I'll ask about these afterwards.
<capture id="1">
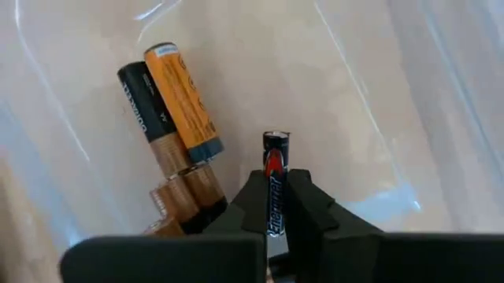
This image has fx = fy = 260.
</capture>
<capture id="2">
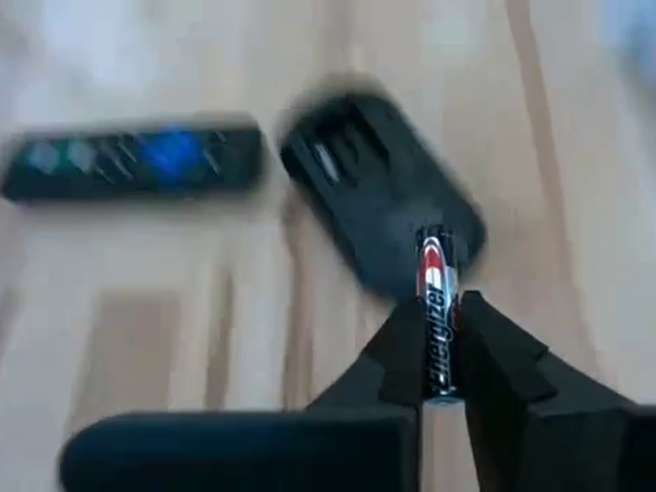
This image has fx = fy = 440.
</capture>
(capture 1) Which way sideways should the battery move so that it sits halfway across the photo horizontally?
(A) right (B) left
A
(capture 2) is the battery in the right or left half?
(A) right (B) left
A
